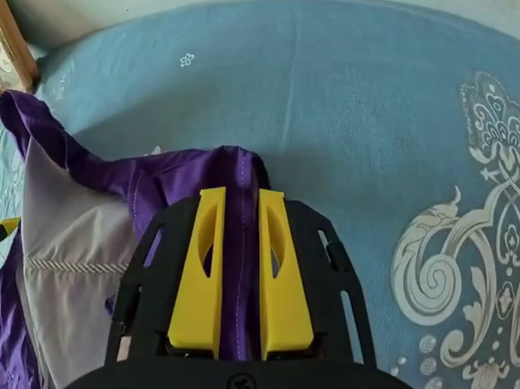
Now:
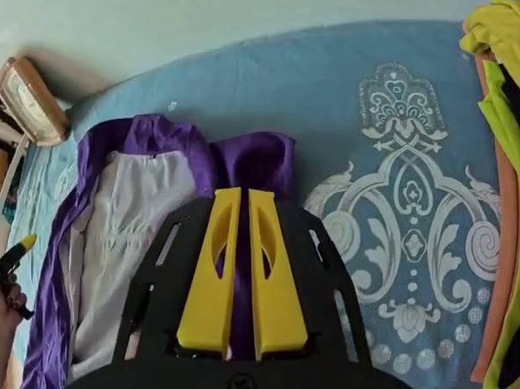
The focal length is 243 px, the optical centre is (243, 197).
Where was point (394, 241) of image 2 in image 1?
[490, 296]
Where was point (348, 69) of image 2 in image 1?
[445, 63]
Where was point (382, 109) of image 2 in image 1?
[486, 127]
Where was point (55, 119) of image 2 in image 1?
[22, 68]
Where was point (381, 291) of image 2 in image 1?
[469, 352]
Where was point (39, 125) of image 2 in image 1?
[4, 75]
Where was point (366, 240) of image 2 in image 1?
[466, 294]
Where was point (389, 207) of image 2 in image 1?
[490, 254]
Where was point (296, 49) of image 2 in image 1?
[376, 20]
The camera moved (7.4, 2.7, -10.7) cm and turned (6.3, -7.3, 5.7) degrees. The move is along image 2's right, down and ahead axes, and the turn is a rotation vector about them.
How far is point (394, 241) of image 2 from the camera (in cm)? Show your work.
Match in image 1: (490, 296)
Lens distortion: too large to triangulate
Estimated depth ≈ 19.0 cm
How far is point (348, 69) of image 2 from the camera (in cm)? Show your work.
Match in image 1: (445, 63)
Lens distortion: too large to triangulate
Estimated depth ≈ 26.2 cm
